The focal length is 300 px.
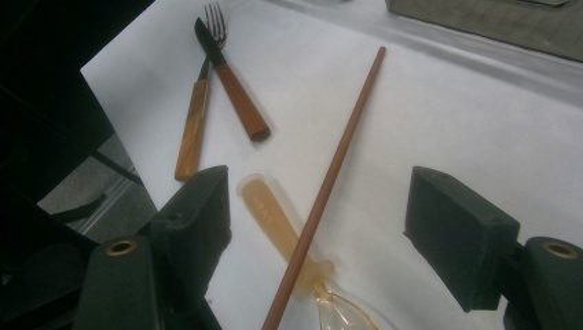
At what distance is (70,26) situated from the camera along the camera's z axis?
987 mm

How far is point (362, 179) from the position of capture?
0.181m

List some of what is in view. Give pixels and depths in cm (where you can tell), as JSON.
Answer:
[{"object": "clear amber plastic spoon", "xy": [271, 212]}, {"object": "wooden-handled fork", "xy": [193, 116], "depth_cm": 25.3}]

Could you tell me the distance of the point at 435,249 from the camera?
8.5 centimetres

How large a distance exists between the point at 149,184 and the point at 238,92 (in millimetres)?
110

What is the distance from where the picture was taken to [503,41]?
0.586ft

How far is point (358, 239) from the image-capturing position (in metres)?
0.166

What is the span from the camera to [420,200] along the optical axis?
9.1 centimetres

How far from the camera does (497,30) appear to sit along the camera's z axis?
0.576ft

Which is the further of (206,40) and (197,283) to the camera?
(206,40)

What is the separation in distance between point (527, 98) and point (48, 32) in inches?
51.25

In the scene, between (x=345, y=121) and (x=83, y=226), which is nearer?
(x=345, y=121)

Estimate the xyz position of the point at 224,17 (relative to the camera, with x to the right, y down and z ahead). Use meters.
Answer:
(-0.073, -0.162, 0.326)

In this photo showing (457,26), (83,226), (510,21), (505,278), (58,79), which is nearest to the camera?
(505,278)

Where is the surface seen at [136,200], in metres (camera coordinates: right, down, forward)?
(-0.625, 0.142, 1.205)

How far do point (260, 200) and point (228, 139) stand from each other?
3.01 inches

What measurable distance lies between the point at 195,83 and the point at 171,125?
0.046m

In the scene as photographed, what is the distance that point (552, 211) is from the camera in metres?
0.136
